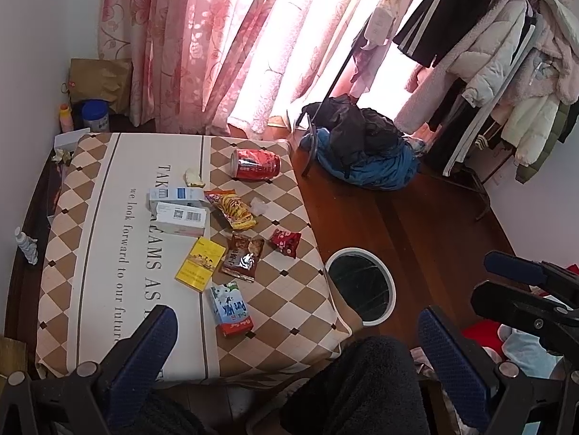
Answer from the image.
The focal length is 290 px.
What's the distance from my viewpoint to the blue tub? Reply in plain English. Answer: From the viewpoint of this photo, the blue tub is 0.853 metres away.
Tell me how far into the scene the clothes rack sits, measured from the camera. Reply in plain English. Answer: Seen from the camera, the clothes rack lies at a depth of 0.995 metres.
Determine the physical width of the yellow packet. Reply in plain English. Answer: A grasp on the yellow packet requires a jaw opening of about 0.050 metres.
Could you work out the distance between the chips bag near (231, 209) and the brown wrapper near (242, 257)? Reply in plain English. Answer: The straight-line distance between the chips bag near (231, 209) and the brown wrapper near (242, 257) is 0.091 metres.
